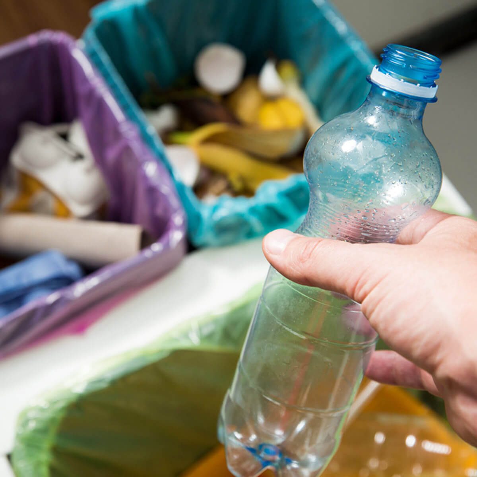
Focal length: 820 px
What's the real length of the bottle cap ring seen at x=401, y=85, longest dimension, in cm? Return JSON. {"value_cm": 3.0}
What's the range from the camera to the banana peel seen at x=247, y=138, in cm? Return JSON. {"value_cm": 81.1}
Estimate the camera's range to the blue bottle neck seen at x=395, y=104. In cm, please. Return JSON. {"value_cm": 39.1}
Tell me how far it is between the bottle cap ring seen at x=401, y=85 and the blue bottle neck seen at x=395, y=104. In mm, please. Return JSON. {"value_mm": 26}
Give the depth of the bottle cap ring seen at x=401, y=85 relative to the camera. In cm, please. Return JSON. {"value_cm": 36.5}
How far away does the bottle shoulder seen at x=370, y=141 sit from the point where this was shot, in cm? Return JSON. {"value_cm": 40.0}
